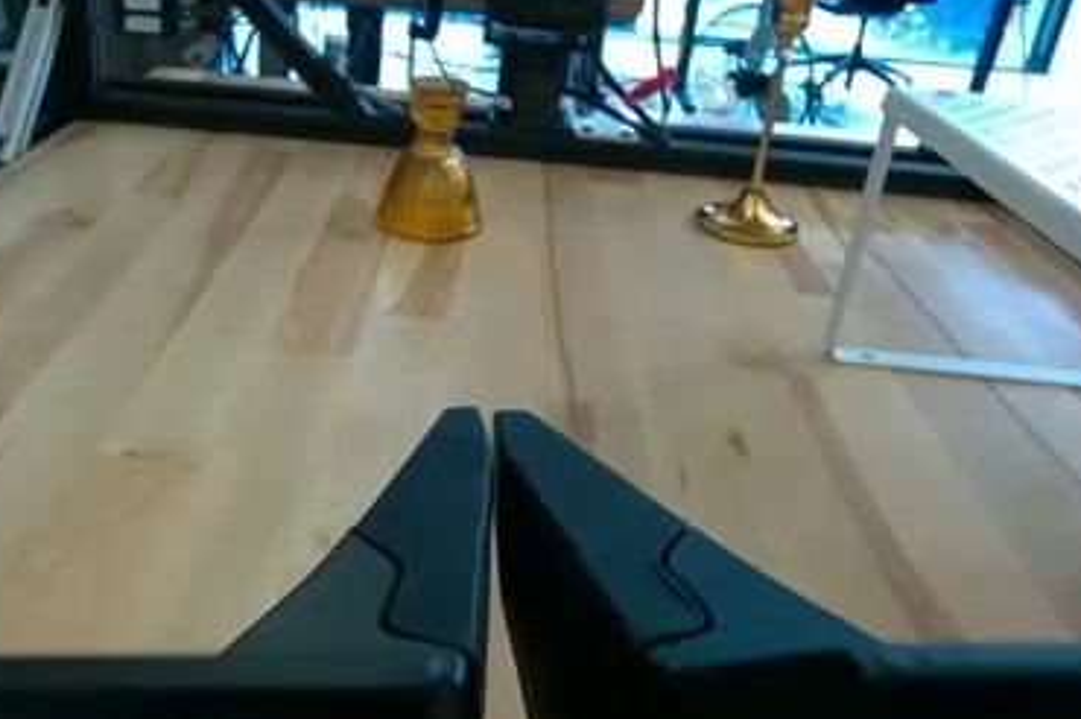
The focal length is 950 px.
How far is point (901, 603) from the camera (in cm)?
32.3
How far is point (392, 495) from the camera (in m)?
0.08
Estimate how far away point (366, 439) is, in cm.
39.1
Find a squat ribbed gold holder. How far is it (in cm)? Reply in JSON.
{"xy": [428, 203], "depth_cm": 58.3}
